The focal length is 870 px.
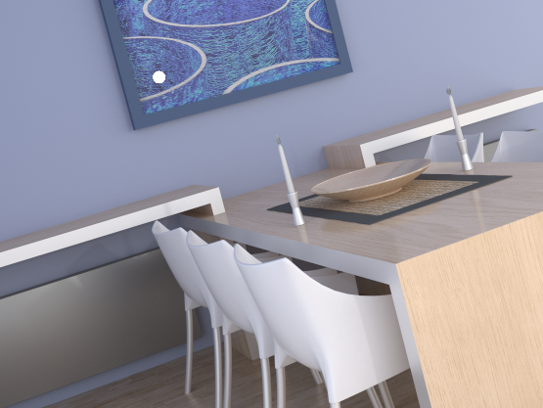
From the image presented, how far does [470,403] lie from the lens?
2.41 metres

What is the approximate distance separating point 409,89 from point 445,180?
1667 mm

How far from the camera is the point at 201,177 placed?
454cm

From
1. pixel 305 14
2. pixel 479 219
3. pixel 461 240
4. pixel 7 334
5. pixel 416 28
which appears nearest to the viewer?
pixel 461 240

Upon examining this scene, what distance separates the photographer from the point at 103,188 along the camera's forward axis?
436 centimetres

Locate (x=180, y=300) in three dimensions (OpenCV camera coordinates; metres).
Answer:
(-0.46, 0.49, 4.45)

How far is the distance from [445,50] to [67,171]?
227 centimetres

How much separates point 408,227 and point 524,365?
21.0 inches

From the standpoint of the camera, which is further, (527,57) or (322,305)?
(527,57)

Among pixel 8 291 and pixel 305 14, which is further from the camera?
pixel 305 14

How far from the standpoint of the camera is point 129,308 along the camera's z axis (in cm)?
436

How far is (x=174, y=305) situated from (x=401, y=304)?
2263 mm

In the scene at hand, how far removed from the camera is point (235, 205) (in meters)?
4.23

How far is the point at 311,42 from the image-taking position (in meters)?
4.64

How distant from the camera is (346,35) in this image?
479 centimetres

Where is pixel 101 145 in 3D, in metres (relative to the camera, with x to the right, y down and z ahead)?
(-0.86, -0.30, 4.35)

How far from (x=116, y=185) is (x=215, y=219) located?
27.9 inches

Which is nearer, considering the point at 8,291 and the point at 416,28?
the point at 8,291

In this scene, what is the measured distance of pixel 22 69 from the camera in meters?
4.20

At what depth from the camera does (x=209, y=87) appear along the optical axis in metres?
4.46

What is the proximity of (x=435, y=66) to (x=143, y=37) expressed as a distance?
174 centimetres

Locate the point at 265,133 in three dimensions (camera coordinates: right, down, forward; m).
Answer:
(-0.03, -0.38, 4.65)

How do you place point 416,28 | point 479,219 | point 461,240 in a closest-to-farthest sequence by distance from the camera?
point 461,240 < point 479,219 < point 416,28
